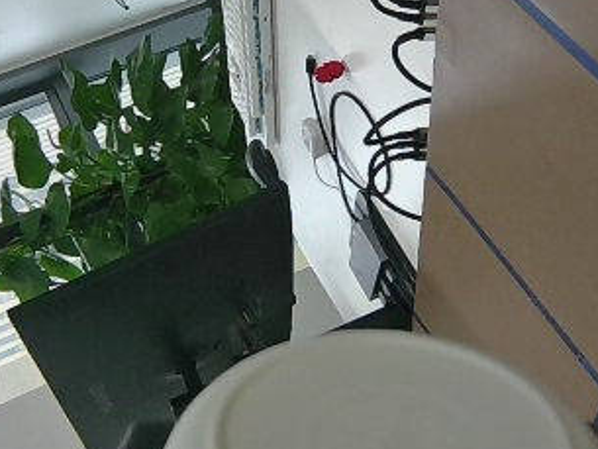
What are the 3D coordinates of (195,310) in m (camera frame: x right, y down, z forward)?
(-0.121, 0.099, 1.073)

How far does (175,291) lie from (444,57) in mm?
476

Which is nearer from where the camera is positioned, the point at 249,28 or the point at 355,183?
the point at 355,183

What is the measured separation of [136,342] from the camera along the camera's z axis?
3.479 feet

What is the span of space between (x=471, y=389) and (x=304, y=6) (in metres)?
1.02

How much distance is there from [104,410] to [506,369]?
1071 mm

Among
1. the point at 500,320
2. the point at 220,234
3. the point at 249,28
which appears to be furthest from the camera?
the point at 249,28

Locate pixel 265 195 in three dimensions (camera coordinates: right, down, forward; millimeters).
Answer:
(-36, -32, 978)

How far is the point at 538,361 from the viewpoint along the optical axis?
2.406 feet

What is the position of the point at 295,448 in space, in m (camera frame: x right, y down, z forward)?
(-0.001, 0.029, 0.124)

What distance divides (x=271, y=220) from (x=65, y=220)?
2.03m

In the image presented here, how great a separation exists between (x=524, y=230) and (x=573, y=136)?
0.410 ft

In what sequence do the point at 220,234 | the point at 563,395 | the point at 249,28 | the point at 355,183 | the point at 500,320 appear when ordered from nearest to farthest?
the point at 563,395 → the point at 500,320 → the point at 220,234 → the point at 355,183 → the point at 249,28

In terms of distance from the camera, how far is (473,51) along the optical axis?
0.62 metres

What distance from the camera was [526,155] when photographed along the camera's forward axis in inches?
24.05

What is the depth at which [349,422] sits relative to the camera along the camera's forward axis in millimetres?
128

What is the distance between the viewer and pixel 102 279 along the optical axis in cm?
93.6

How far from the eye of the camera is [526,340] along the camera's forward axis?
73.7 cm

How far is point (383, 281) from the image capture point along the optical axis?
3.914 feet

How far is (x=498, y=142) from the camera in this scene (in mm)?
638

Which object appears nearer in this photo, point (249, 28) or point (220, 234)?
point (220, 234)

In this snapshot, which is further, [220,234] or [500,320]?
[220,234]

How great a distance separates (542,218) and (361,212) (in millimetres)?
583
